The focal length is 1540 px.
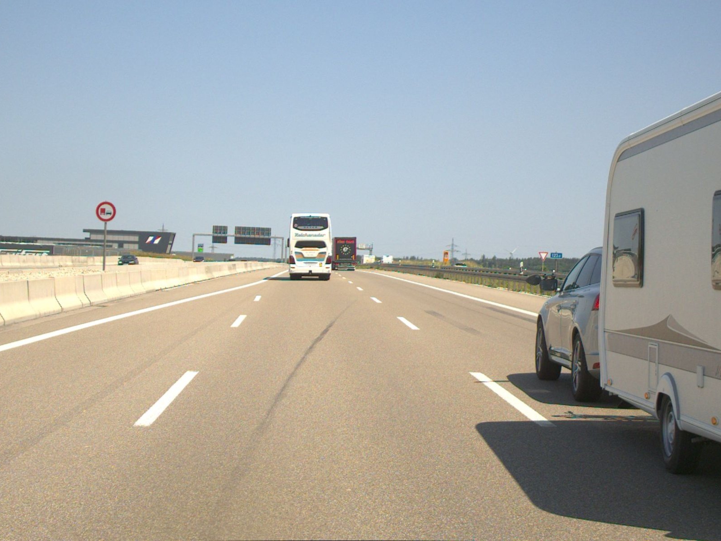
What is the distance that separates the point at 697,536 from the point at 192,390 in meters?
9.11

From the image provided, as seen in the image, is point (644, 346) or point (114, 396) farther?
point (114, 396)

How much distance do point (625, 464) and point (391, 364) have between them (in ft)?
31.8

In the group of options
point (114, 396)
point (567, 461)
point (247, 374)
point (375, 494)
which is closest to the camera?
point (375, 494)

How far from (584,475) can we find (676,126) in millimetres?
2528

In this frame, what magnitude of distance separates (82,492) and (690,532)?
3709 millimetres

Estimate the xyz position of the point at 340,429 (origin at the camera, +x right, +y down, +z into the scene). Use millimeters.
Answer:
(-167, 1354, 13256)

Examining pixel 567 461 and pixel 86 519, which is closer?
pixel 86 519

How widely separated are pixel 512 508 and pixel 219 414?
563cm

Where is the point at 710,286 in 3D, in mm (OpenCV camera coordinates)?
(2241, 100, 9919)

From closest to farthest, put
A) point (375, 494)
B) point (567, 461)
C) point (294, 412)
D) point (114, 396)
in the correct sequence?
point (375, 494)
point (567, 461)
point (294, 412)
point (114, 396)

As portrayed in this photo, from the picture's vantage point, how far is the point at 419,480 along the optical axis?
10428 millimetres

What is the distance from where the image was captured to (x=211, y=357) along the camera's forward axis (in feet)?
72.0

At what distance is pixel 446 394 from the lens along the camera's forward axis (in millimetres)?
16610

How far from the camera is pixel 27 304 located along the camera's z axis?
32.3 metres

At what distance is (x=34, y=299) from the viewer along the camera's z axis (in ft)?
108

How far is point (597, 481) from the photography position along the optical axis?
10434 mm

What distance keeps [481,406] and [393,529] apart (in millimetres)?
7020

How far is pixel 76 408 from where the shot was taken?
14.7 metres

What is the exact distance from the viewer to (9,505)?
9141 mm

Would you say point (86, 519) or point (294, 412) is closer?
point (86, 519)

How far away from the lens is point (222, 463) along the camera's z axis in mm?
11086

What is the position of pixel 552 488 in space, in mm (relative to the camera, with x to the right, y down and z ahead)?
(1257, 1414, 10143)
